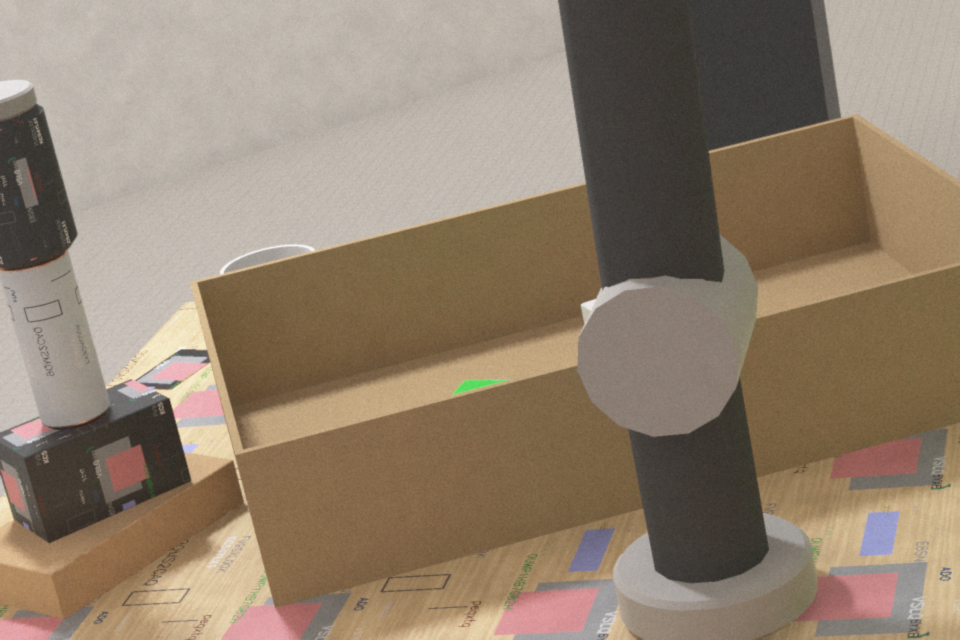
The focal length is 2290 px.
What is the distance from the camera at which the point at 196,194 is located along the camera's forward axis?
5.066m

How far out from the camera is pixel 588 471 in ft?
5.335

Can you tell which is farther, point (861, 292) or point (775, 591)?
point (861, 292)

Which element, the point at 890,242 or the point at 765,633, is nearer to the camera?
the point at 765,633

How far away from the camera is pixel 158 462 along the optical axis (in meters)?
1.735

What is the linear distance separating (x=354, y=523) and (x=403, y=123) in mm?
3723

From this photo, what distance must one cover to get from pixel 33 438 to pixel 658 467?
1.714 feet

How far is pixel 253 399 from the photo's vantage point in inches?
77.93

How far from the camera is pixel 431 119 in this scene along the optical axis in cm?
526.1

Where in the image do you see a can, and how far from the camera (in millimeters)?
(56,342), 1679 millimeters

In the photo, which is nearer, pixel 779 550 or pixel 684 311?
pixel 684 311

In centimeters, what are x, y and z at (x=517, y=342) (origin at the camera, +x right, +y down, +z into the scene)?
(3.2, 1.9, 198.7)

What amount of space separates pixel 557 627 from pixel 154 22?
3.780 meters

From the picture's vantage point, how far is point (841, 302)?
63.92 inches

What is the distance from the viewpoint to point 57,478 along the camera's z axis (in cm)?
169.0

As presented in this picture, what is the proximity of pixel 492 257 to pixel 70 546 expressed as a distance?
48.3cm

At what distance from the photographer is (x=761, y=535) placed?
146.0 centimetres

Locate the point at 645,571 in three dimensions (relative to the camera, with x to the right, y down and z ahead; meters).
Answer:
(0.107, 0.162, 1.478)
